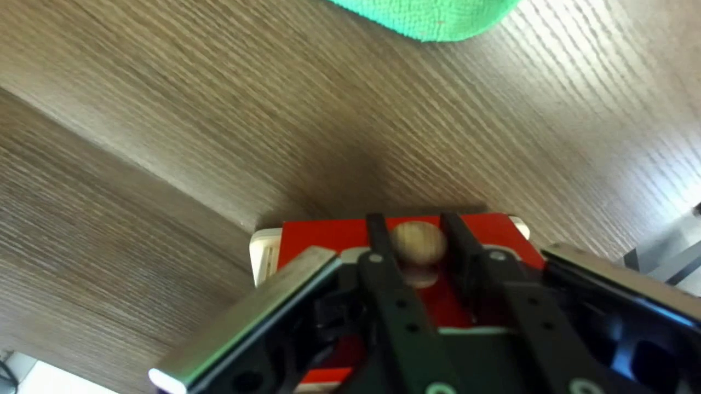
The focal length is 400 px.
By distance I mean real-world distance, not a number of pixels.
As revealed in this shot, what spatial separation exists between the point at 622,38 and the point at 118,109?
239 mm

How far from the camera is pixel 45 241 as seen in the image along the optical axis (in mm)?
230

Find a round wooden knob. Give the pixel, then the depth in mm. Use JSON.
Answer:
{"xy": [419, 243], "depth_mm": 152}

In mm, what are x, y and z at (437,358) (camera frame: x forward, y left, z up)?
(79, -17, -31)

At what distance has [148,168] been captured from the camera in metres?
0.210

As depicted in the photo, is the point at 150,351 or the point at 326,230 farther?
the point at 150,351

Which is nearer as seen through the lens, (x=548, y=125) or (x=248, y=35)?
(x=248, y=35)

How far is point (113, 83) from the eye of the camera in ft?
0.618

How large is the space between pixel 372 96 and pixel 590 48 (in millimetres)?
102

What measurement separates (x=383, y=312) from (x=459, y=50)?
13.6 cm

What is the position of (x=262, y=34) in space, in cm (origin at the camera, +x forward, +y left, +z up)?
(17.9, 4.0, 7.3)

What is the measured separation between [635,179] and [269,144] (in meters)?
0.197

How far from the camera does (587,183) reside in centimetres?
21.9

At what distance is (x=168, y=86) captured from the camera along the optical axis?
7.46 inches

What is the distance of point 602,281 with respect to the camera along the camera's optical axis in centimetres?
11.2

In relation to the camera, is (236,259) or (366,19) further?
(236,259)

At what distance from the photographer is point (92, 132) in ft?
0.654

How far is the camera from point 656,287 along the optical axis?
0.108m
